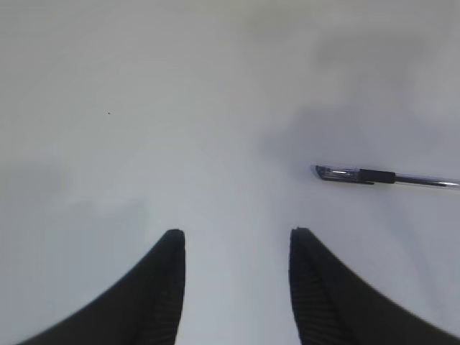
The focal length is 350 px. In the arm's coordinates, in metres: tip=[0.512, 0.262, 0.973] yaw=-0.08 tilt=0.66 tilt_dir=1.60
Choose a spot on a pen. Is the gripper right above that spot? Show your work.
Pen: pixel (388, 177)
Going straight down, the gripper lands at: (252, 261)
Error right in the picture ≈ 0.120 m
Error up in the picture ≈ 0.074 m
Picture right, in the arm's axes = (cos(yaw), sin(yaw)) = (cos(-0.08), sin(-0.08)) = (0.997, -0.080)
Picture up, in the arm's axes = (-sin(yaw), cos(yaw)) = (0.080, 0.997)
Move = error right * picture right + error up * picture up = 0.120 * (0.997, -0.080) + 0.074 * (0.080, 0.997) = (0.126, 0.064) m
Goal = tip + move = (0.512, 0.262) + (0.126, 0.064) = (0.638, 0.326) m
Length of the move = sqrt(0.126^2 + 0.064^2) = 0.141 m
Lined up (within 0.02 m)? 0.141 >= 0.02, so no
